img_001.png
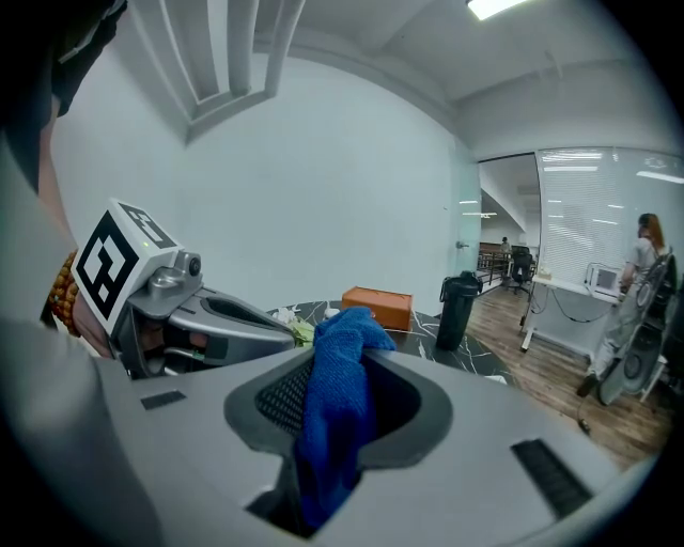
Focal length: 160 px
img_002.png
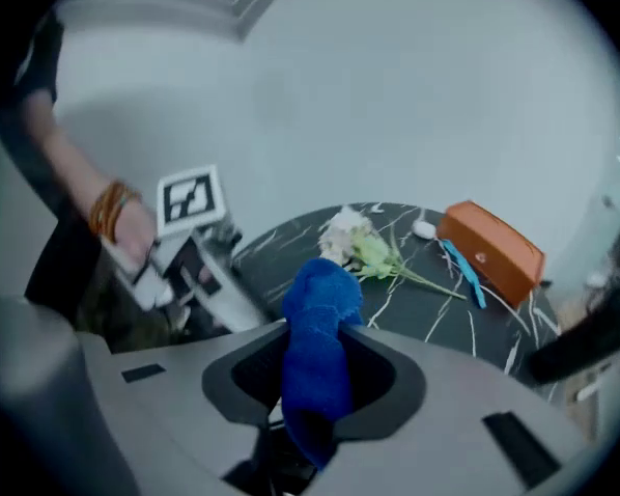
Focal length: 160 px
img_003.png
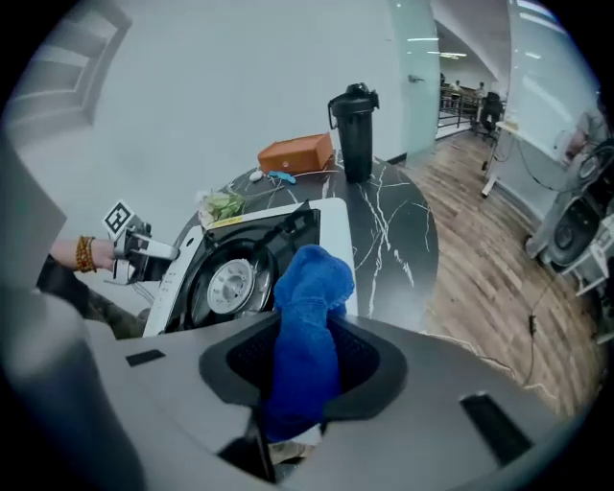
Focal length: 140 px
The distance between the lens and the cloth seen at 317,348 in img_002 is 7.8 centimeters.
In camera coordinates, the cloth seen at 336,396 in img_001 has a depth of 7.2 centimeters.
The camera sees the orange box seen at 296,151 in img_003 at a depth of 41.2 centimeters.
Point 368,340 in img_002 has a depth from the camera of 7.3 centimeters.
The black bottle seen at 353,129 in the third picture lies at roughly 24.4 centimeters from the camera.
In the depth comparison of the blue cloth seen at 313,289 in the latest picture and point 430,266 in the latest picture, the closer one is the blue cloth seen at 313,289 in the latest picture.
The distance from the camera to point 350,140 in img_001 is 99.1 centimeters.
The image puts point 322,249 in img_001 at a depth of 106.1 centimeters.
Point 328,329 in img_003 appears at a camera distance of 9.0 centimeters.
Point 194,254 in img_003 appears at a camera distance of 21.2 centimeters.
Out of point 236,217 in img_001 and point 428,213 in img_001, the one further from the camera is point 428,213 in img_001.
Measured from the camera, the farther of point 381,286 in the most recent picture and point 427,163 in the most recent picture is point 427,163 in the most recent picture.
